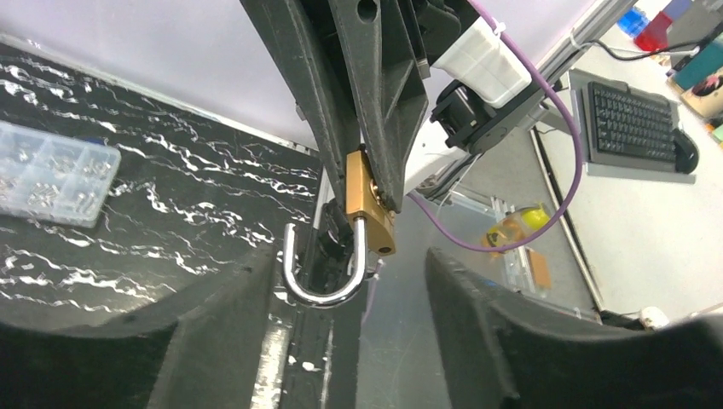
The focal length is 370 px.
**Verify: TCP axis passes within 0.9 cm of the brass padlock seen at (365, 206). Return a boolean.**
false

